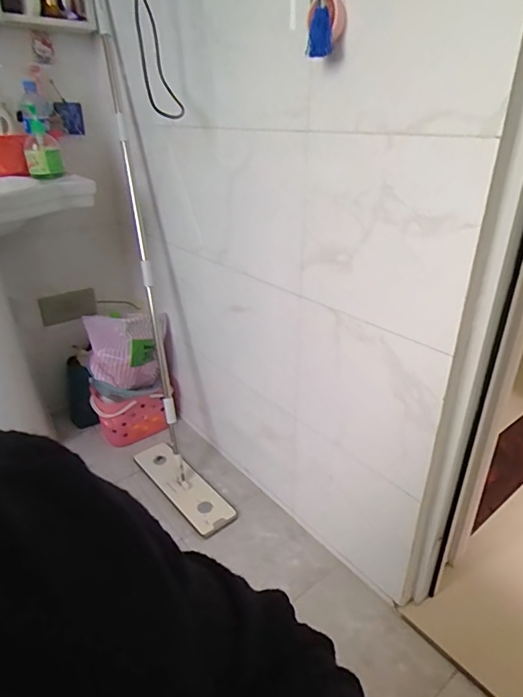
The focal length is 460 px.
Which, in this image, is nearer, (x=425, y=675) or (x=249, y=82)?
(x=425, y=675)

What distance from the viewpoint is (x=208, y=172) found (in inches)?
42.07

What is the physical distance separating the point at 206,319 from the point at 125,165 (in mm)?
517

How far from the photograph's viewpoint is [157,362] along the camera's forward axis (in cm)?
134.5

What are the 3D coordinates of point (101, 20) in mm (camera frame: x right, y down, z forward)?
(-436, -895, 1250)

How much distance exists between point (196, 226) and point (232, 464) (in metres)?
0.673

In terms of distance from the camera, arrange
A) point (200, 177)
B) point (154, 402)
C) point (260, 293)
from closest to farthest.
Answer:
point (260, 293) < point (200, 177) < point (154, 402)

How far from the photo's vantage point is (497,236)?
0.619 meters

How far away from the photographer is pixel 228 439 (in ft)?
4.411

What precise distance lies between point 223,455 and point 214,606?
1.098m

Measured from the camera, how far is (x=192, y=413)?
4.759 feet

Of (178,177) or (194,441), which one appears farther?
(194,441)

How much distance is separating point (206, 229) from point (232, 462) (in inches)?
26.61

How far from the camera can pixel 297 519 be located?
1.135 meters

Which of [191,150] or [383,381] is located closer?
[383,381]

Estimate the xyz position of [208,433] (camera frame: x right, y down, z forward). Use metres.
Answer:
(-0.165, 0.262, 1.418)

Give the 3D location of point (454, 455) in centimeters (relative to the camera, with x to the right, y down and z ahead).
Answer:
(32.5, 18.0, 77.3)

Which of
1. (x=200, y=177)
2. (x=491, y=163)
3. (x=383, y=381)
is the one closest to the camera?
(x=491, y=163)

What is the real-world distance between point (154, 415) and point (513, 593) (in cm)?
99.0

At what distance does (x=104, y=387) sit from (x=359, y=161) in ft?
3.100

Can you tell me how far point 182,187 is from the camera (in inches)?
45.66

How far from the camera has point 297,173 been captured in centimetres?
84.1

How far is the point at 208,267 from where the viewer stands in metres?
1.094
